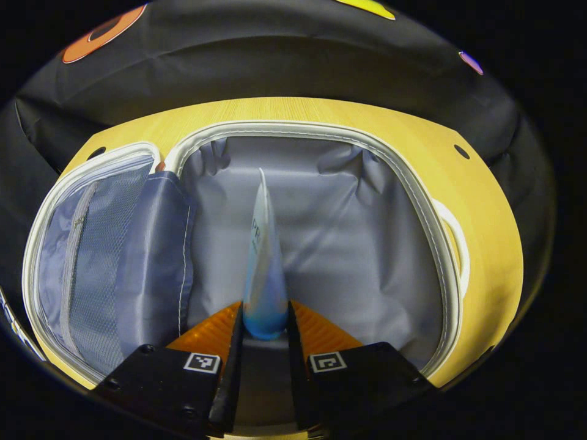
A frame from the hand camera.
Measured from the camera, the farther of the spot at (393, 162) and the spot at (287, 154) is the spot at (287, 154).
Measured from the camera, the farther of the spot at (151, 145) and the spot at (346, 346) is the spot at (151, 145).
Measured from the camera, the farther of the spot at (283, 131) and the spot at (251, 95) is the spot at (251, 95).
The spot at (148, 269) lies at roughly 0.079 m from the camera.
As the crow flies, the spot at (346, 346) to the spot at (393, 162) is 0.161 m.
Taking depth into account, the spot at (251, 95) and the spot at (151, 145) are 0.269 m apart.
